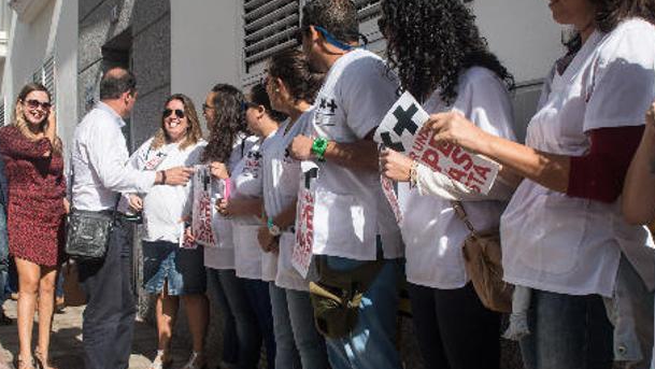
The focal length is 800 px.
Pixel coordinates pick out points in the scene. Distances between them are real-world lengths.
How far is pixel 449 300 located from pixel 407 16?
0.88 m

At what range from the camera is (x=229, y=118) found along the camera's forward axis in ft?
15.2

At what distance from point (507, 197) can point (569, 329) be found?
51 cm

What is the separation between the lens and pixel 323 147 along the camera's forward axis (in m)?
2.89

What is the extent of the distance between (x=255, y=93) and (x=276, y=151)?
778 mm

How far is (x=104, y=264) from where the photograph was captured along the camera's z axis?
4.44 metres

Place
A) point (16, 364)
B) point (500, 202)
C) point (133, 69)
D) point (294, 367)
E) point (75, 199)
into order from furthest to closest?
1. point (133, 69)
2. point (16, 364)
3. point (75, 199)
4. point (294, 367)
5. point (500, 202)

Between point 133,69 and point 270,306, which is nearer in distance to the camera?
point 270,306

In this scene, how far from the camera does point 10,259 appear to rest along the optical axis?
6771 millimetres

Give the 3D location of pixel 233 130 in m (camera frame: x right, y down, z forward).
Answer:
(-0.55, -0.31, 4.64)

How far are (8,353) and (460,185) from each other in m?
4.69

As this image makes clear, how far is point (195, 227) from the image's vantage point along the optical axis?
184 inches

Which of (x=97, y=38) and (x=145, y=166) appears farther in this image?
(x=97, y=38)

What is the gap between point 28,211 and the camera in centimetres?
505

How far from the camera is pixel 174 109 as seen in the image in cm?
509

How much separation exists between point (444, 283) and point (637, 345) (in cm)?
69

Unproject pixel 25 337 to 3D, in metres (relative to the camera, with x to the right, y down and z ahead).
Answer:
(-1.94, 0.98, 5.07)

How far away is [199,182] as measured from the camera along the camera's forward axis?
15.2 ft

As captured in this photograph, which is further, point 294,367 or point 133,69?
point 133,69

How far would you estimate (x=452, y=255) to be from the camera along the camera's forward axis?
2.42 m

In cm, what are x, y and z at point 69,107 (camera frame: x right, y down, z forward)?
(-339, -102, 1037)

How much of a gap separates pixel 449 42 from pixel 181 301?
4.00 m

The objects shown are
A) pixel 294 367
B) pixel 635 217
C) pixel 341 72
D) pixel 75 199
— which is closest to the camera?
pixel 635 217
